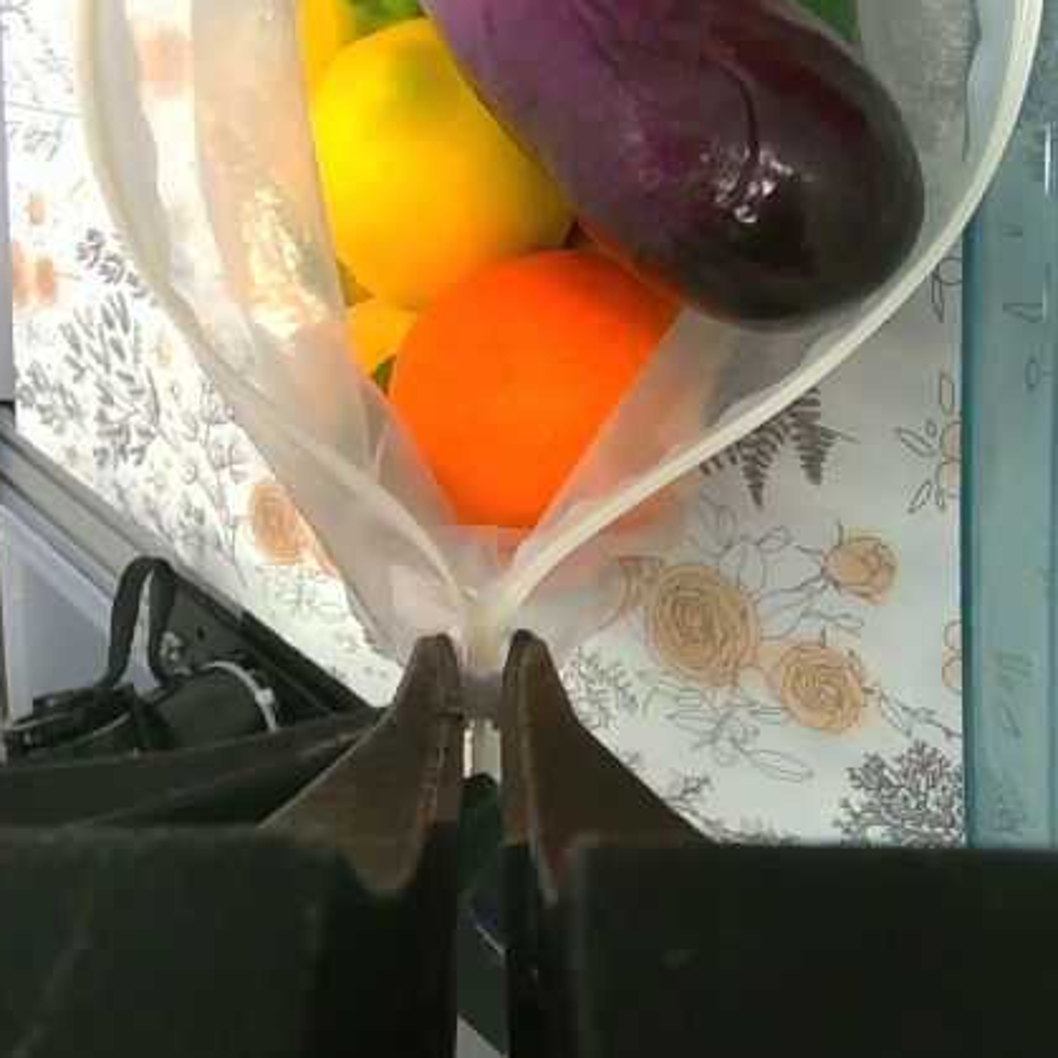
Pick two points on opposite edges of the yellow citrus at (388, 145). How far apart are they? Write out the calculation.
True span ≈ 5.5 cm
Edges: (330, 68), (480, 268)
Apparent span = √((480 - 330)² + (268 - 68)²) = 250 px
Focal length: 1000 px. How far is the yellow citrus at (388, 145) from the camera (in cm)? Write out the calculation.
Distance from the camera = focal length · true span / apparent span = 1000 · 5.5 / 250 = 22.0 cm
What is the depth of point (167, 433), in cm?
49.0
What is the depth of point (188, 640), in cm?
50.8
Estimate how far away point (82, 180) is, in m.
0.491
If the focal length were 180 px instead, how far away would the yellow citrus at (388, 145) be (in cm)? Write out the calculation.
Distance from the camera = focal length · true span / apparent span = 180 · 5.5 / 250 = 4.0 cm
